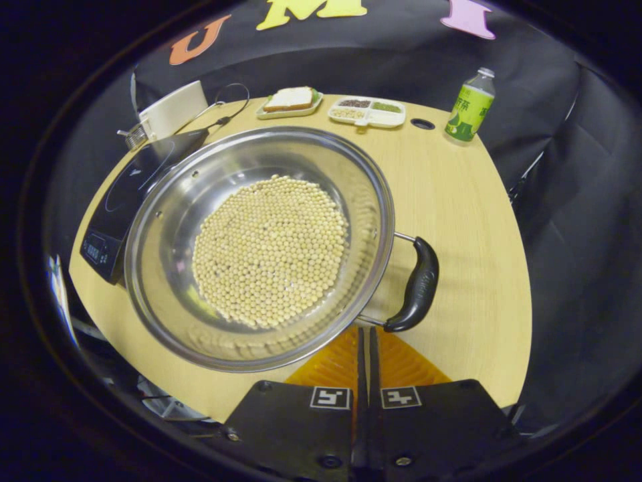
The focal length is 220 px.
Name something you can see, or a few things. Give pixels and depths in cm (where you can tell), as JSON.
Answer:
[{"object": "black handle", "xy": [416, 286]}, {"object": "counter", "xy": [469, 221], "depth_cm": 22.9}]

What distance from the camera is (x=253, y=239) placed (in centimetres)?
21.9

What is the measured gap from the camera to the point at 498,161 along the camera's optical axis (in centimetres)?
55.7

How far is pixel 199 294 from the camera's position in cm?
19.8

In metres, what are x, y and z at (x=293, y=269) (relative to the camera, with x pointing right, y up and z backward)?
(-0.027, -0.030, -0.199)

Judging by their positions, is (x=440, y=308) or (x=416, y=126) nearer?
(x=440, y=308)

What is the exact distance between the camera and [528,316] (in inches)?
5.84

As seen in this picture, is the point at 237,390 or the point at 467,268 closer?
the point at 237,390

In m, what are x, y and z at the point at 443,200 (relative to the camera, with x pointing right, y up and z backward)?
(0.162, 0.064, -0.251)

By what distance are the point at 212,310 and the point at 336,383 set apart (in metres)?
0.160

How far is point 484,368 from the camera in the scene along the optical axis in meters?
0.132

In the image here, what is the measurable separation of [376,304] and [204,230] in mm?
213

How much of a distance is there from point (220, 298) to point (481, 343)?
10.66 inches

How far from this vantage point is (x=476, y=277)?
0.619ft

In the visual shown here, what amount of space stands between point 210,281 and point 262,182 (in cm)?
14.1

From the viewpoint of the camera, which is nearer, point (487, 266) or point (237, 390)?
point (237, 390)

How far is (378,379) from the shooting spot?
7.4 centimetres

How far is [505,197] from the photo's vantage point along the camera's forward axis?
24.4 centimetres
